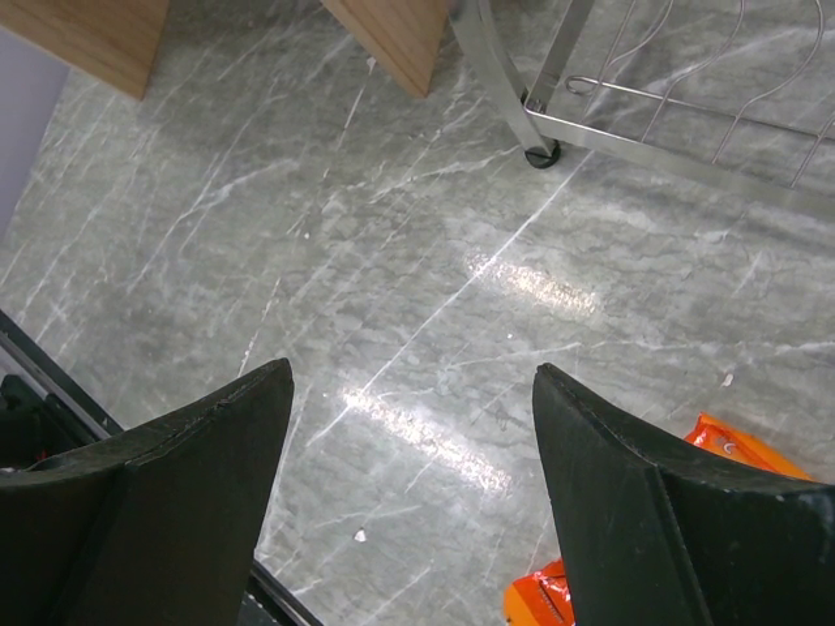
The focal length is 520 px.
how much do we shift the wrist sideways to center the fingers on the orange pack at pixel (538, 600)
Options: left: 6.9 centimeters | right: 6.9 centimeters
right: 6.9 centimeters
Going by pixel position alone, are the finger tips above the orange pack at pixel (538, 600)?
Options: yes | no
yes
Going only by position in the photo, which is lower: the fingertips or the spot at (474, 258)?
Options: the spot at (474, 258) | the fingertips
the fingertips
